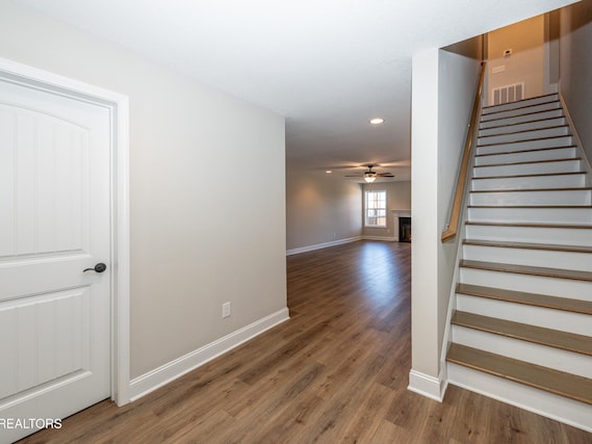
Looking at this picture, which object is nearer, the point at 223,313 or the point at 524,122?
the point at 223,313

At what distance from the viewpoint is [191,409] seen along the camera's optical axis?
69.2 inches

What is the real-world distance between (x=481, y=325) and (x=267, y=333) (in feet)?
6.11

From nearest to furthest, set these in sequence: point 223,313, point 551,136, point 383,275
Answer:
point 223,313, point 551,136, point 383,275

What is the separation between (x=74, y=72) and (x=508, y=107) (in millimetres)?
5730

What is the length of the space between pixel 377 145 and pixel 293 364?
3.58 m

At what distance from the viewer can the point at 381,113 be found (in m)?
3.03

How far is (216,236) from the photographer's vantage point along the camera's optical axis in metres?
2.37

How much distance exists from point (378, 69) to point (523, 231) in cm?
197

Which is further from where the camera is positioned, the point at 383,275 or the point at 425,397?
the point at 383,275

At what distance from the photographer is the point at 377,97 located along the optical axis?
2580 millimetres

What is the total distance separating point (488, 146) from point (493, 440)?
3447 millimetres

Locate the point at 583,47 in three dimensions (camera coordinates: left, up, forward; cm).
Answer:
(-312, 190, 293)

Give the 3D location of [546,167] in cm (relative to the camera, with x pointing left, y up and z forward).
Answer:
(-275, 59, 296)

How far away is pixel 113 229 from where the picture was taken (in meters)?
1.80

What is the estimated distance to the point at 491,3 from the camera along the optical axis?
137 cm

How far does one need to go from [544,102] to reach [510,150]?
58.9 inches

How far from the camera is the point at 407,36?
165 centimetres

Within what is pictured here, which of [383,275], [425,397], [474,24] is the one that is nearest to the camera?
[474,24]

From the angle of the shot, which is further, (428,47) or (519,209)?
(519,209)

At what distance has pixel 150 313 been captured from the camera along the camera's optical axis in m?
1.94

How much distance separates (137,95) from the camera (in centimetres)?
184

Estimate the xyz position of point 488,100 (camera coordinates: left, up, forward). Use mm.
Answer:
(-3902, 2463, 5485)
